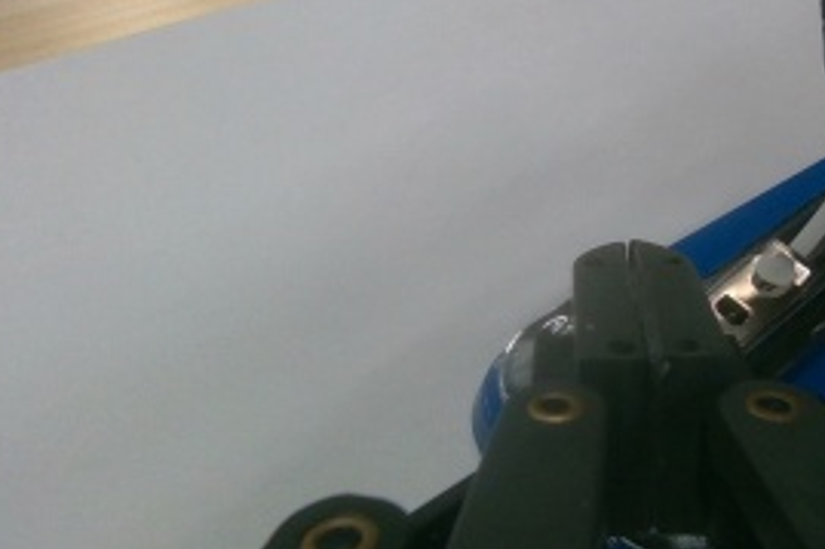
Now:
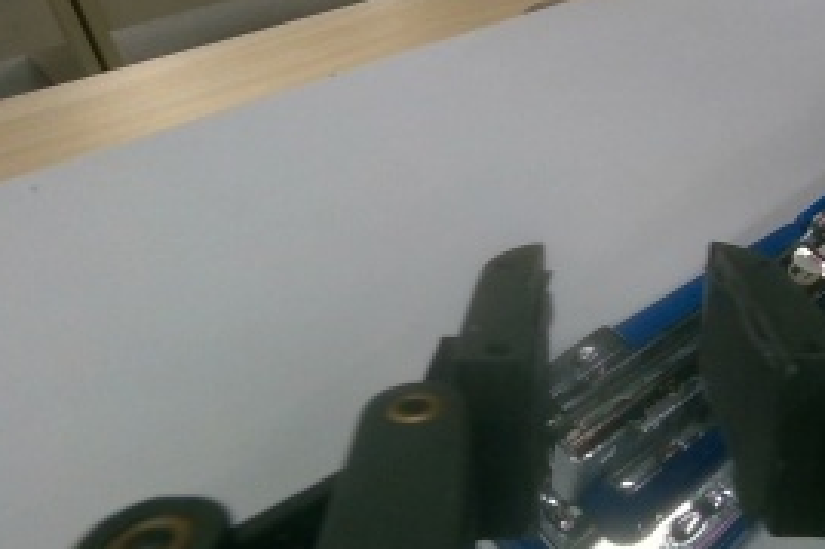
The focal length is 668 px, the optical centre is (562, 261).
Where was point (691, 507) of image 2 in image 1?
hidden
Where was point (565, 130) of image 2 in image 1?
[589, 42]
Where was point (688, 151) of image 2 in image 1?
[727, 68]
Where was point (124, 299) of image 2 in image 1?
[86, 216]
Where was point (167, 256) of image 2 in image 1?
[136, 170]
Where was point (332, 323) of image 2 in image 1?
[325, 247]
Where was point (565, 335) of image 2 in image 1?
hidden
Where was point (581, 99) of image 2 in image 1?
[605, 11]
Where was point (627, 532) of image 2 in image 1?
hidden
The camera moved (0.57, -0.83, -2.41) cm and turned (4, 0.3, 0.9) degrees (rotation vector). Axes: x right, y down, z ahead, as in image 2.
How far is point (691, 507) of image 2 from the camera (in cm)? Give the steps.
Same point in image 1: hidden, so can't triangulate
Depth by eye ≈ 13.3 cm
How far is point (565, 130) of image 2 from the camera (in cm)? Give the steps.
Same point in image 1: (589, 42)
Lens distortion: small
With the camera's turn undone = (589, 42) rotated by (-4, -0.3, -0.9) degrees = (582, 92)
Shift in y = 92 − 130 = -38 px
Pixels from centre = 92 − 261 = -169 px
Depth = (focal length × move down − pixels from centre × move ahead) / shift = (668 × (-0.83) − (-169) × (-2.41)) / (-38) = (-554.44 − 407.29) / (-38) = -961.73 / (-38) = 25.3 cm
